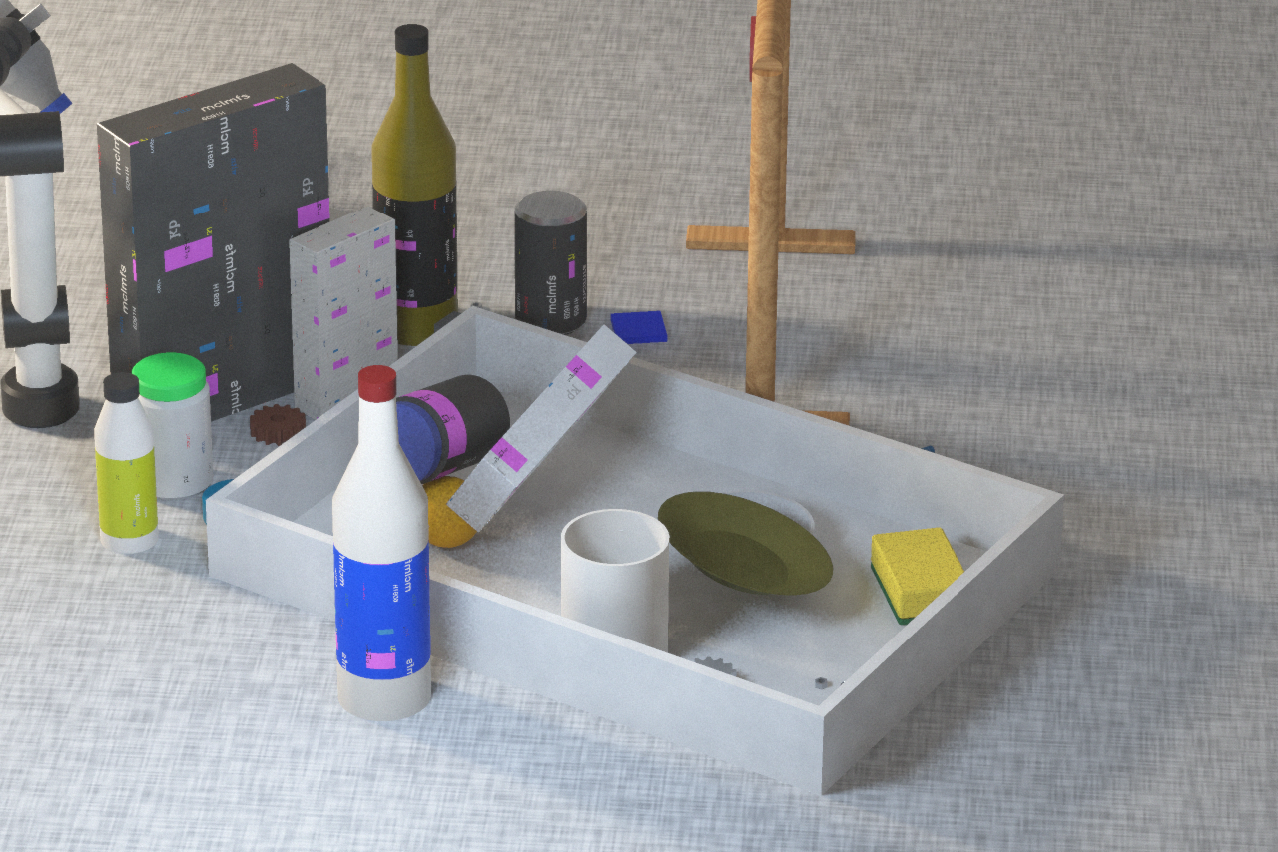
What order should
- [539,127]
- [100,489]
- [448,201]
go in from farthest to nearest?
[539,127]
[448,201]
[100,489]

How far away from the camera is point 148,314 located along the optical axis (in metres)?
4.247

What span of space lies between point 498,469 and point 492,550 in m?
0.124

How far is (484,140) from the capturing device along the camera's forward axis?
4.822m

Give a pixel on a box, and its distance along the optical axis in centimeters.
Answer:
(213, 228), 425.1 centimeters

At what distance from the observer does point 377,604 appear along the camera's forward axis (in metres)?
3.876

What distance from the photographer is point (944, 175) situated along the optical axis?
4.765 m

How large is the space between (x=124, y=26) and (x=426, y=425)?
110.2cm

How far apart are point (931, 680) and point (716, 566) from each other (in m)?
0.206

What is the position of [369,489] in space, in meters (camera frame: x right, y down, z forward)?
(-0.212, 0.050, 3.836)

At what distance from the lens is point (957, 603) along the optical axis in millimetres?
3971

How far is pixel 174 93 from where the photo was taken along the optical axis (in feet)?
16.097

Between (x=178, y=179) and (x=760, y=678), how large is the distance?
2.250 feet

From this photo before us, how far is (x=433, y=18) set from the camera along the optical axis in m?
5.060

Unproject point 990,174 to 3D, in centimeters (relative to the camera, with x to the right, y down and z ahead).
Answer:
(34.4, -24.6, 476.7)

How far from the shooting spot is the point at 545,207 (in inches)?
174.81

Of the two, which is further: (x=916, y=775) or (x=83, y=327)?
(x=83, y=327)

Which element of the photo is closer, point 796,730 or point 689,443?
point 796,730
